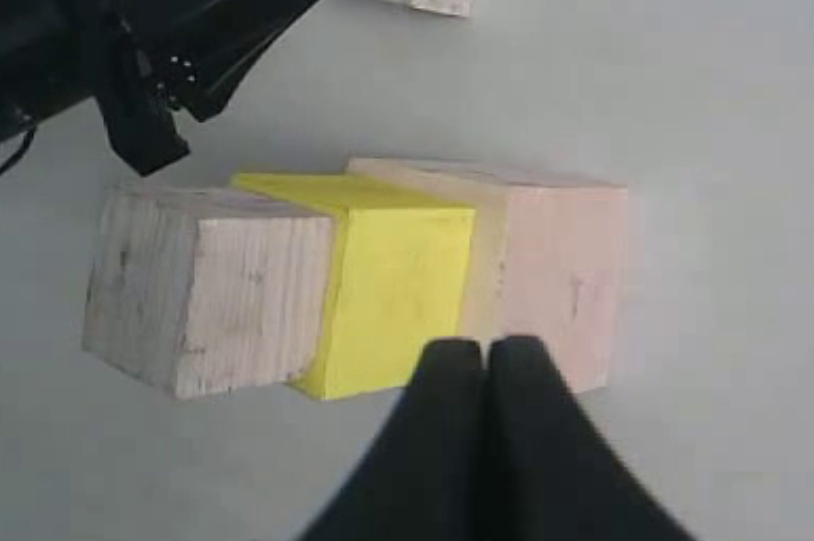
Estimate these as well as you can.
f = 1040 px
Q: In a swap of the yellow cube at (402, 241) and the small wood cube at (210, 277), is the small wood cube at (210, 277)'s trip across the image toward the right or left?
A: right
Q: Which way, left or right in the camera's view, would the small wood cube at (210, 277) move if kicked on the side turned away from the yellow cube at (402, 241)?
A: right
